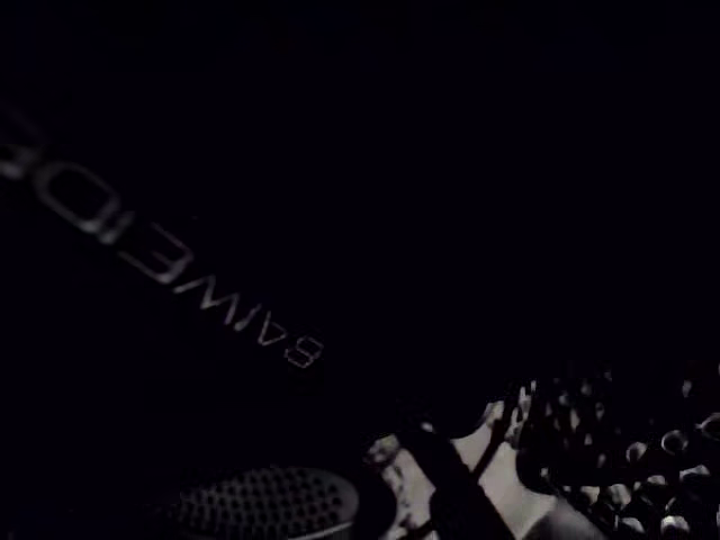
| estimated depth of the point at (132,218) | 46 mm |
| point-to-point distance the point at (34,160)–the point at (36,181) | 2 mm |
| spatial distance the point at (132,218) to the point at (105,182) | 5 mm |
